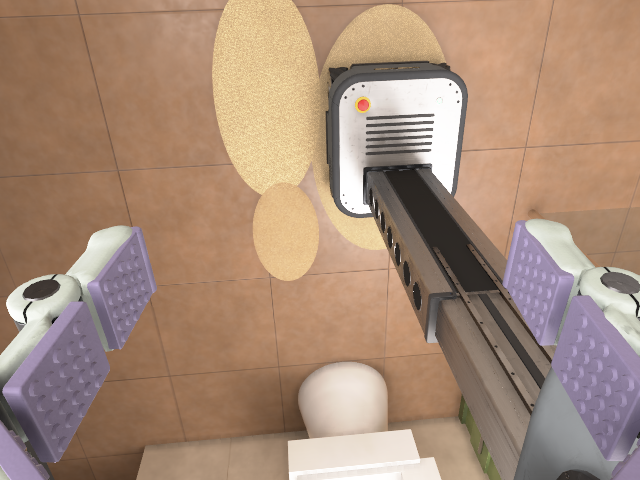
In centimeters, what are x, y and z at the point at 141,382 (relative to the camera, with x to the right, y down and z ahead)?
(-82.1, 65.5, 215.1)

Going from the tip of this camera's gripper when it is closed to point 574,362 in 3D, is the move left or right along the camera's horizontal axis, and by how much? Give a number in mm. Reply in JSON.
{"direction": "right", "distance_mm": 54}

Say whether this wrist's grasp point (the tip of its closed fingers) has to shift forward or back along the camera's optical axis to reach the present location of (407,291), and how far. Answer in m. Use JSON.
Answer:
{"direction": "forward", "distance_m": 0.920}

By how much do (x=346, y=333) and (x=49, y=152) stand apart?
137.5 centimetres

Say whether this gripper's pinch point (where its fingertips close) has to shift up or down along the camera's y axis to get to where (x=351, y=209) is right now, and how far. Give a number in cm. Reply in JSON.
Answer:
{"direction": "up", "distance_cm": 10.5}

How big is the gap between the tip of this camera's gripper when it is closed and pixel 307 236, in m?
1.717

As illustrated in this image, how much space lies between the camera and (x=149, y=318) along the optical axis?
1.984 m

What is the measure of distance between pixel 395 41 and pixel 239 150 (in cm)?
64.3

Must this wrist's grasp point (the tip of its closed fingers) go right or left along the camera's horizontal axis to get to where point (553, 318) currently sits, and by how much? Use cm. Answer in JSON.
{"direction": "right", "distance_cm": 5.5}

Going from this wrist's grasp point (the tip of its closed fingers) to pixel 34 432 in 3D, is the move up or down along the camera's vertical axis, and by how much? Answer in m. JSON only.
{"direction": "down", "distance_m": 0.033}

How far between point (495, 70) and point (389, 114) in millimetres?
495

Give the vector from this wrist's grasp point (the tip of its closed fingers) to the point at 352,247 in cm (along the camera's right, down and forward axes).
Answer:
(13.0, 2.6, 176.5)

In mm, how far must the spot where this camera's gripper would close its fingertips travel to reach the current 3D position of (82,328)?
68

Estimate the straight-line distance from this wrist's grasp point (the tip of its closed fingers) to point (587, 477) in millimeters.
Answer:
355

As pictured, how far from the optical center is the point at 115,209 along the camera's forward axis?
1.735m

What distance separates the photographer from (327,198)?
1.785 m

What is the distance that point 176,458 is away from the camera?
228.4 cm

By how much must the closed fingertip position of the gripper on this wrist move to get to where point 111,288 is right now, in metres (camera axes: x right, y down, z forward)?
(-0.054, 0.008, -0.024)

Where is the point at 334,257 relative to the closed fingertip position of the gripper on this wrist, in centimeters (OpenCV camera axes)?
(5.7, 6.8, 178.0)

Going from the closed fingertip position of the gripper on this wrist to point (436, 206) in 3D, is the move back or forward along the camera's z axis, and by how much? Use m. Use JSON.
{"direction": "forward", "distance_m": 1.091}
